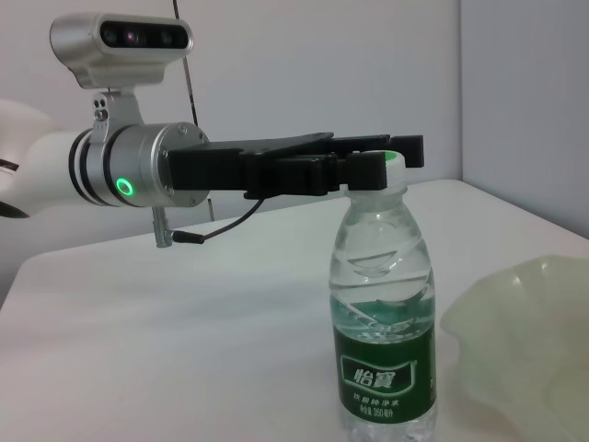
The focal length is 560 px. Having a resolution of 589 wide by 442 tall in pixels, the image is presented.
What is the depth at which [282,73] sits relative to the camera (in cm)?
72.7

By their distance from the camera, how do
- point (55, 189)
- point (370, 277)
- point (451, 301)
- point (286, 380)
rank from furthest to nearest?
point (451, 301) → point (286, 380) → point (55, 189) → point (370, 277)

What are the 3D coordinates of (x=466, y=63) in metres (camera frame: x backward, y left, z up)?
(-0.756, -0.223, 0.214)

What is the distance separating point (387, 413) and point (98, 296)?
362mm

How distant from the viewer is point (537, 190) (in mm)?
674

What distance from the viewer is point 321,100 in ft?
2.461

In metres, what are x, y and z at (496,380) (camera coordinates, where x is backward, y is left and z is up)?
(-0.362, -0.126, -0.102)

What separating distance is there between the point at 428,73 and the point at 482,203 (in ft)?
0.645

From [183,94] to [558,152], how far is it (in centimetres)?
45.0

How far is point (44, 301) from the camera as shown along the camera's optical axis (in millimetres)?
573

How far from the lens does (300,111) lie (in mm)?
750

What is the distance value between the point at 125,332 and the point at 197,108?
32.8cm

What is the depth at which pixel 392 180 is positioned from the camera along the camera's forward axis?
0.934ft

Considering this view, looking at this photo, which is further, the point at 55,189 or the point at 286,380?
the point at 286,380

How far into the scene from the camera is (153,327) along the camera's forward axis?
0.505 metres

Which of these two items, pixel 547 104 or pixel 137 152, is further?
pixel 547 104

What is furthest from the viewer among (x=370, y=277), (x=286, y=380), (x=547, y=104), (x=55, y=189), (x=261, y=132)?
(x=261, y=132)

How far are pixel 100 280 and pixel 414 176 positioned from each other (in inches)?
18.09

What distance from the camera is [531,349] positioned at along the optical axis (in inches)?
15.69

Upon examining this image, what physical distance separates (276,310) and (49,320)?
218 millimetres

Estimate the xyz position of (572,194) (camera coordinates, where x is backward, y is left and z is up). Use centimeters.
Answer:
(-61.9, -30.0, 3.0)

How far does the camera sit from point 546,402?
363 millimetres

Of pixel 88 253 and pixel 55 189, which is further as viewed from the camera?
pixel 88 253
